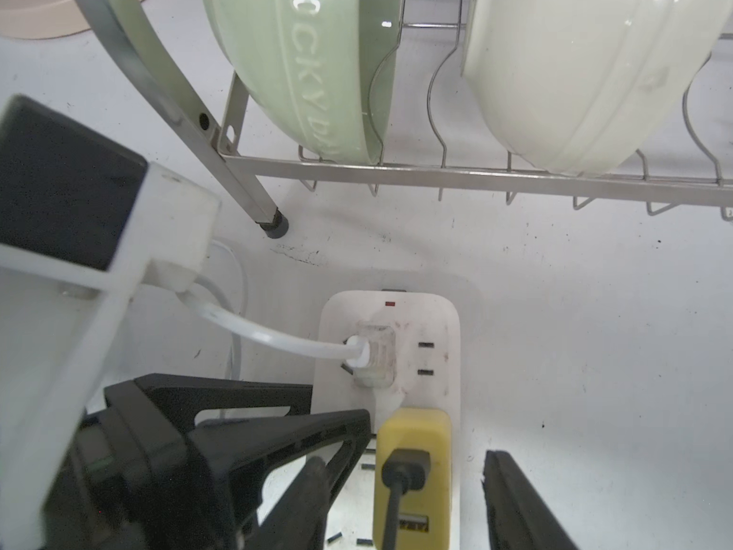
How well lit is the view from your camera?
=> Evenly lit, slightly dim
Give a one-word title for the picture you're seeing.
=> Outlets
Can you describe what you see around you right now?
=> I'm looking down at a white surface with a power strip on it, which has a pale plug and a yellow adapter with a black cable plugged in. Above it, a metal rack holds a green bowl and a cream one. Dark gripper parts reach in from the lower left and bottom of my view.
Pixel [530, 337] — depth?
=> 19.1 cm
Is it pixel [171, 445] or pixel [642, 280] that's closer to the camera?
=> Pixel [171, 445]
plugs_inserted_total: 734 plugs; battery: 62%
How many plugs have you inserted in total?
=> I have inserted 734 plugs in total.
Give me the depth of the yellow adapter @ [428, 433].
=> 12.7 cm
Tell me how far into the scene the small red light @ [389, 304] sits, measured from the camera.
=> 18.5 cm
